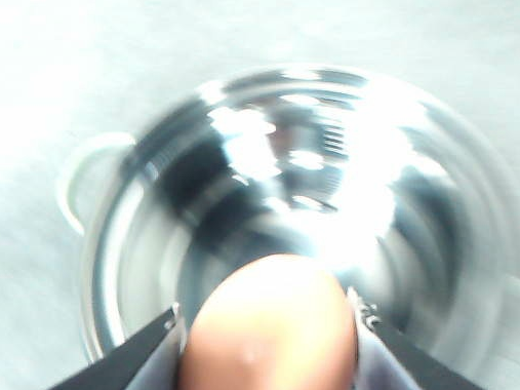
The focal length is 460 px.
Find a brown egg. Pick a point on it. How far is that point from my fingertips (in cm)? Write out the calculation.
Where the fingertips would meet: at (267, 316), depth ≈ 13.4 cm
Brown egg: at (267, 364), depth ≈ 10.5 cm
Forward = object depth - fingertip depth = 10.5 - 13.4 = -2.9 cm
Right of the fingertips ≈ 0.0 cm
Down from the fingertips ≈ 0.5 cm
Straight-line distance = √(forward² + right² + down²) = √((-2.9)² + 0.0² + 0.5²) = 2.9 cm
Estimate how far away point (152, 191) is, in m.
0.290
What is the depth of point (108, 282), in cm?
27.6
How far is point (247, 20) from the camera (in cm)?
47.6
